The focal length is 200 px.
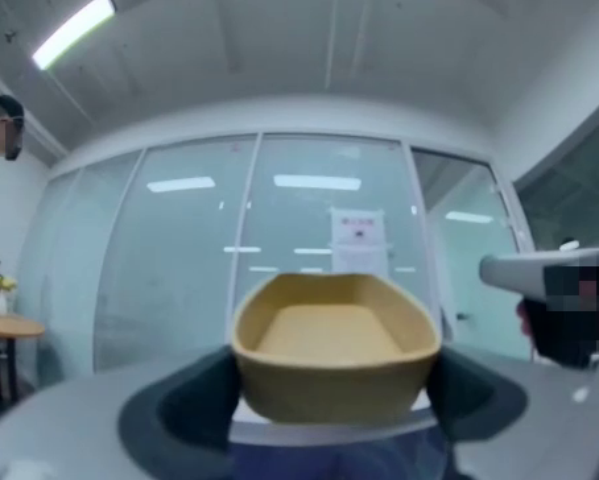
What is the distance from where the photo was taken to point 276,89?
1.685 m

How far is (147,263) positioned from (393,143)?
1.917m

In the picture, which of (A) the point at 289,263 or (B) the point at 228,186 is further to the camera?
(B) the point at 228,186

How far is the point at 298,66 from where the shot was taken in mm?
1834

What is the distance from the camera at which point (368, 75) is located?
1722 mm

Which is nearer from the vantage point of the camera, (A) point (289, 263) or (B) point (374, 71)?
(A) point (289, 263)

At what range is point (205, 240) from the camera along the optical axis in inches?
45.48

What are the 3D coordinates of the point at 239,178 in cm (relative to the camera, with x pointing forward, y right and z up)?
(130.0, -40.3, 40.6)

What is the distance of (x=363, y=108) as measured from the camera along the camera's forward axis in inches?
59.36

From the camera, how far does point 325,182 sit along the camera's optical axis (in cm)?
123.4

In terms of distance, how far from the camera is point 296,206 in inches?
46.68

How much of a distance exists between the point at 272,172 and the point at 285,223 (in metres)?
0.397

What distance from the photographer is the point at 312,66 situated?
182.1cm

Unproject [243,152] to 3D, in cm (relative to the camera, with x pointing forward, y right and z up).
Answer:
(139.3, -41.7, 63.5)

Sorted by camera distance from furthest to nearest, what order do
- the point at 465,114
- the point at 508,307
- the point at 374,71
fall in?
the point at 374,71 > the point at 465,114 > the point at 508,307

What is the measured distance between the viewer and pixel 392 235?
3.521 ft

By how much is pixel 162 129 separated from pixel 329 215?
178.5cm

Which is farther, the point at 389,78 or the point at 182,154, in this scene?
the point at 389,78

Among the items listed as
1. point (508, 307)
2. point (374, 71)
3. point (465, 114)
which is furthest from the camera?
point (374, 71)

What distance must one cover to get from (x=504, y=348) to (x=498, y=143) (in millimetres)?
1948

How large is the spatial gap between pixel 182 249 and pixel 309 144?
1.095 metres

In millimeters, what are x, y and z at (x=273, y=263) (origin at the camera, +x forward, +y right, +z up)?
(1073, -140, -124)

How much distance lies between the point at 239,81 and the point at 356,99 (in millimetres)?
1248
